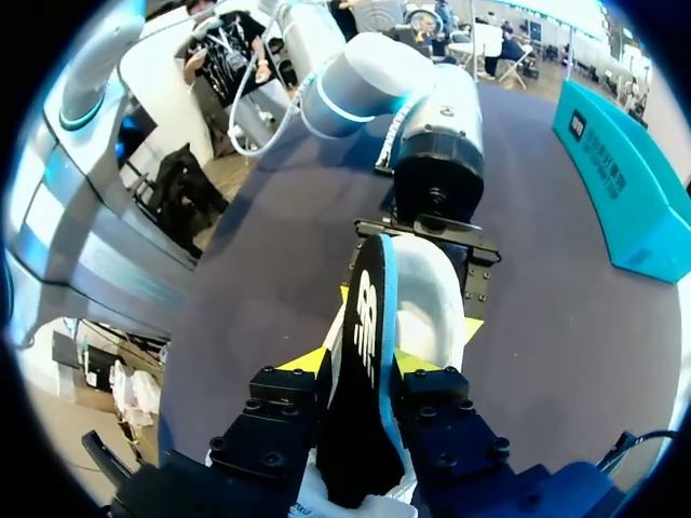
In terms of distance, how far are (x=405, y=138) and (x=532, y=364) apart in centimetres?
27.1

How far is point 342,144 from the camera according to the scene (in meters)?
0.370

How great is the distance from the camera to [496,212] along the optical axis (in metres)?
0.244

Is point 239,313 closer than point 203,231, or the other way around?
point 239,313

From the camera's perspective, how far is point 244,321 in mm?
250

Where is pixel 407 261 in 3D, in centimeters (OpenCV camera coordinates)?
(2.3, -0.2, 11.2)

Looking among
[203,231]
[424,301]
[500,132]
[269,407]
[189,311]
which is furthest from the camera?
[203,231]

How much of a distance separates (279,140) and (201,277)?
0.340 metres

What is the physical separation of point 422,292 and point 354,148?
32.2 centimetres

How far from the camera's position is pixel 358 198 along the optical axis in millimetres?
297

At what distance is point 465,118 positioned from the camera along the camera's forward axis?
0.184 metres

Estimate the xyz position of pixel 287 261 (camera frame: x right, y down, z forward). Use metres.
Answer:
(-0.091, -0.005, 0.275)

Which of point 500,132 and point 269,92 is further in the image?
point 269,92

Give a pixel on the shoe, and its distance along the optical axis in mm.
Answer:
(431, 303), 121 mm

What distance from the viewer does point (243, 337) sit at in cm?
24.0

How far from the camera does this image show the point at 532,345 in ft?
0.551

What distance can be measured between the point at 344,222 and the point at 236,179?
2.044 meters

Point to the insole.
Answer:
(362, 325)

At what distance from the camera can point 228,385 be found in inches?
8.47
